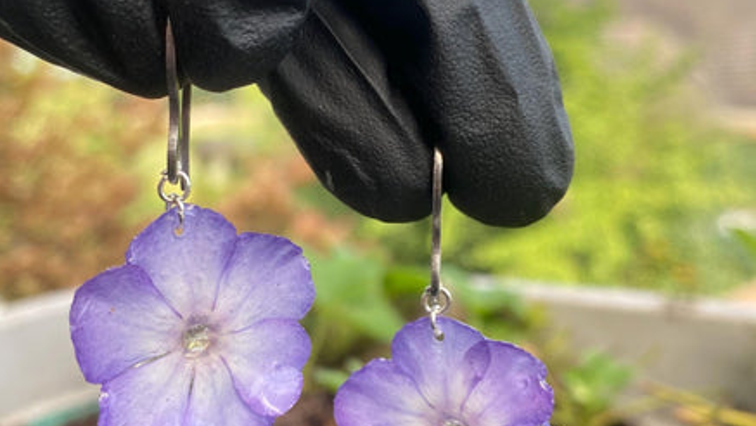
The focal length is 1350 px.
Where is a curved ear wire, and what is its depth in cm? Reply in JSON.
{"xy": [175, 135], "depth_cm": 15.4}
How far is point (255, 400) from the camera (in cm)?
15.0
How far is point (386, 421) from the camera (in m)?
0.157
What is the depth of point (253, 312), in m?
0.154
